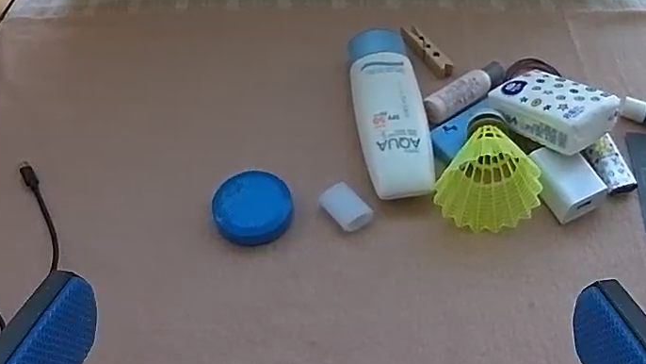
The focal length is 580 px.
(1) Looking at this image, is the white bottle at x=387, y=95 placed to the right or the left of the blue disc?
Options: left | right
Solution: right
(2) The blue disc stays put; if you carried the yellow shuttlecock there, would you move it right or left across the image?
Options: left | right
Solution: left
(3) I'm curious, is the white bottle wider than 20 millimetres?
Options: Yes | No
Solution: Yes
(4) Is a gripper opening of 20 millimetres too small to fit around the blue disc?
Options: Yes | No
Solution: Yes
